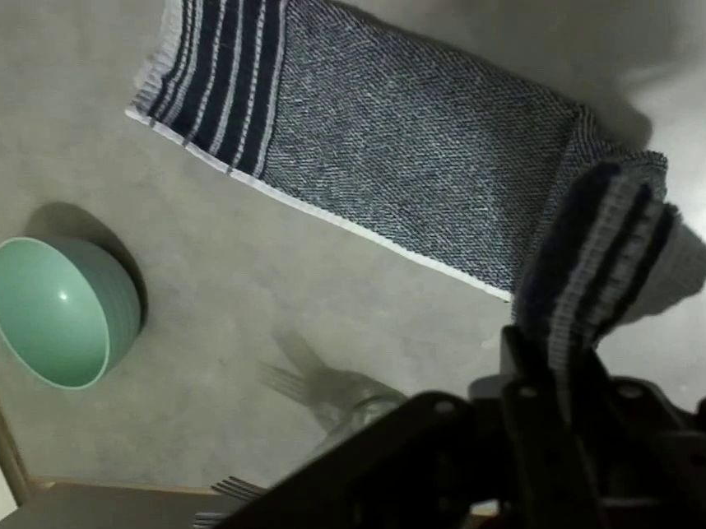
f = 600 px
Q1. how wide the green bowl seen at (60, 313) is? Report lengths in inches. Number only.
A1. 6.2

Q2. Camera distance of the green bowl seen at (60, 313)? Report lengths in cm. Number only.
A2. 62.8

